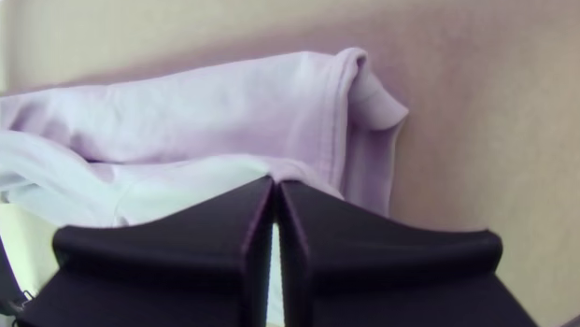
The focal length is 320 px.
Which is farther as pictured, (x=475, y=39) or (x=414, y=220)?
(x=414, y=220)

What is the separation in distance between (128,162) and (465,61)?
21.7cm

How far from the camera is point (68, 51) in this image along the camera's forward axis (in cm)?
25.8

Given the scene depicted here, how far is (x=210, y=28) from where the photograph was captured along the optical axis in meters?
0.189

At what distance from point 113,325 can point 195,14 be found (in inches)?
7.87

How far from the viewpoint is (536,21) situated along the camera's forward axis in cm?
11.8

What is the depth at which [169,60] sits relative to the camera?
207 mm

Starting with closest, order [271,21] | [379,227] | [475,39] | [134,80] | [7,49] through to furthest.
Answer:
[379,227] < [475,39] < [271,21] < [134,80] < [7,49]

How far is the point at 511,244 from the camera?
156mm

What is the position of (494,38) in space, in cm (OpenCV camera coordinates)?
(10.6, -5.8, 13.1)

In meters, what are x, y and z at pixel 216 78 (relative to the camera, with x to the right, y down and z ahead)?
(-0.040, -0.046, 0.168)

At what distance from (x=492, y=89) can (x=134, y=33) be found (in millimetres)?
250

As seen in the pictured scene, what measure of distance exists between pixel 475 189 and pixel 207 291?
159 millimetres

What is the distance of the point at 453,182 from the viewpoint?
0.527 feet

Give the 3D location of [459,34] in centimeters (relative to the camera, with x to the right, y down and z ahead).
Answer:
(8.8, -6.2, 13.8)

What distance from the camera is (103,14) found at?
0.740ft

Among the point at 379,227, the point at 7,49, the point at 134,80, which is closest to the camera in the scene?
the point at 379,227

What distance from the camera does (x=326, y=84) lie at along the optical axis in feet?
0.448

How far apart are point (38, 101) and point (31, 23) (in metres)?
0.141

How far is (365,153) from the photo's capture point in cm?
14.8

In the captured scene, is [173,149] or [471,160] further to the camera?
[173,149]

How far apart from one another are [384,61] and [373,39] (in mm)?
13

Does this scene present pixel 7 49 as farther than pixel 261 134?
Yes
